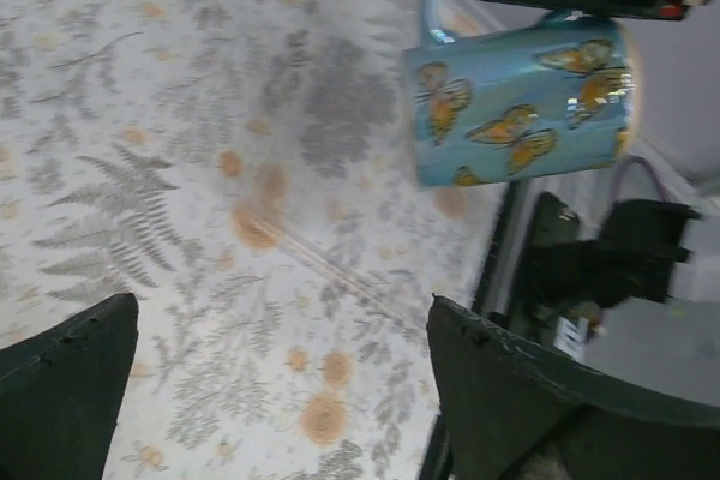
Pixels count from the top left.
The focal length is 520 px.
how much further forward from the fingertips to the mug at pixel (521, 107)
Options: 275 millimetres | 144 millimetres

144 millimetres

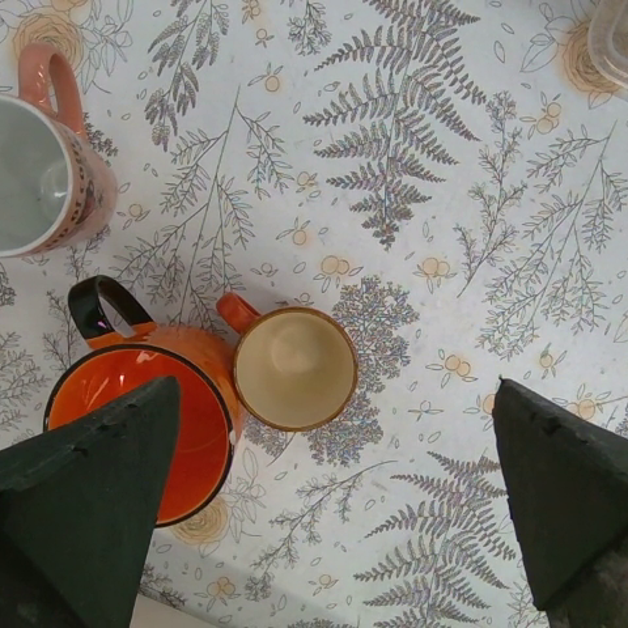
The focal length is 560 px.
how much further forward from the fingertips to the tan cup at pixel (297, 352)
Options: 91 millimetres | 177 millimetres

91 millimetres

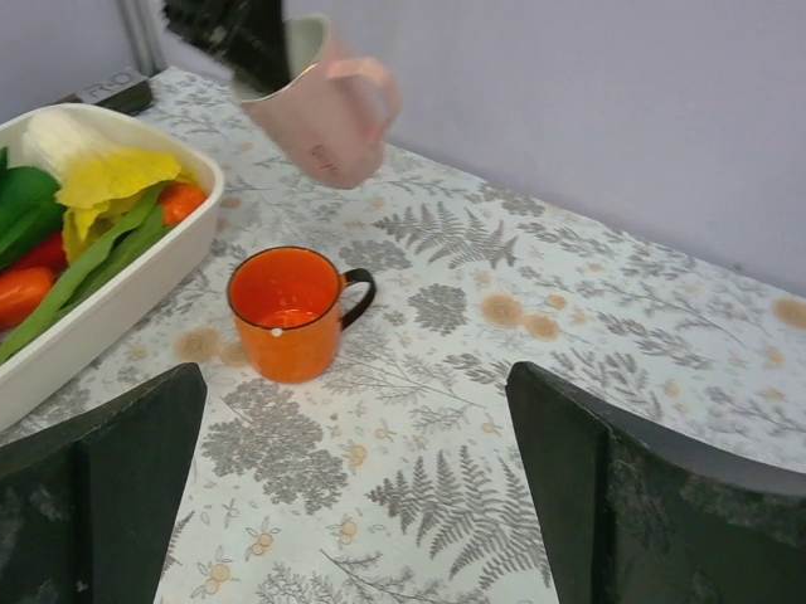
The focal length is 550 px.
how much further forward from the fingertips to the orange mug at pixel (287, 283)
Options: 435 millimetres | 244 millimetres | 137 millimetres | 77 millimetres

244 millimetres

